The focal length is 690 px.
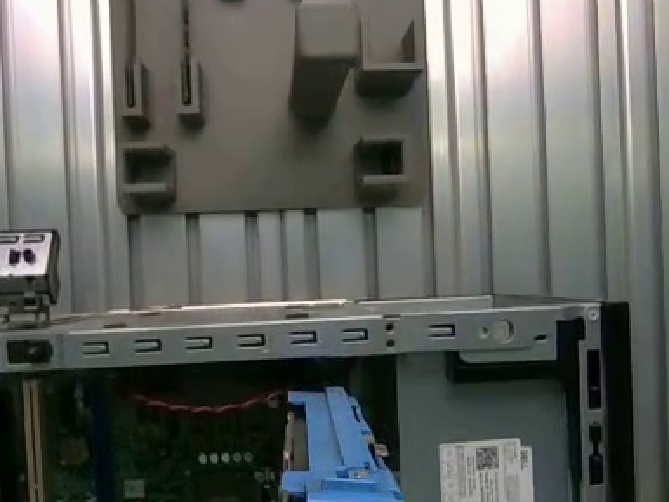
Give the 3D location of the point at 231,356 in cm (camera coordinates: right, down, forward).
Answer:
(-4.4, 4.5, 28.9)

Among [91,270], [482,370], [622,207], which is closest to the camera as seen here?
[482,370]

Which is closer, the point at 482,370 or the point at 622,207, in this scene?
the point at 482,370

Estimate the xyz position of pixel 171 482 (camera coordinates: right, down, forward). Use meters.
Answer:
(-0.107, 0.151, 0.435)

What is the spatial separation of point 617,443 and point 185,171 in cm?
30.5

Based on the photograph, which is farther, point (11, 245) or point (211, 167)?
point (211, 167)

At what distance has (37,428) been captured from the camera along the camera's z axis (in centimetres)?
42.4

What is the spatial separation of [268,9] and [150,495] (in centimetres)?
33.0

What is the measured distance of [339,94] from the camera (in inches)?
16.74

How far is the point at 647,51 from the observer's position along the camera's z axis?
49.3 cm

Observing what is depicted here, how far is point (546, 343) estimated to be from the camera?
300 millimetres

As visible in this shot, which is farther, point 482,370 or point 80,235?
point 80,235

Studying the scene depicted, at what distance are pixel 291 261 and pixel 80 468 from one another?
0.633 feet

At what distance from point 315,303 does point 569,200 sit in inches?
7.45

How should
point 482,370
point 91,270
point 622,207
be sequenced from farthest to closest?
point 622,207
point 91,270
point 482,370

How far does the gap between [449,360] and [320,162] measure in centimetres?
19.8

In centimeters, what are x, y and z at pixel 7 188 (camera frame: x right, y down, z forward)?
(-22.1, -4.2, 45.5)

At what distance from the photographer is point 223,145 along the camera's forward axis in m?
0.459

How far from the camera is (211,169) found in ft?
1.503

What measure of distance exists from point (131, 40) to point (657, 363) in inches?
16.52

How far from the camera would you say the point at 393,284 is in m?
0.471

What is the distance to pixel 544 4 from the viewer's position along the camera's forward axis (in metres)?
0.489

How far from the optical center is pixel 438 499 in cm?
30.8
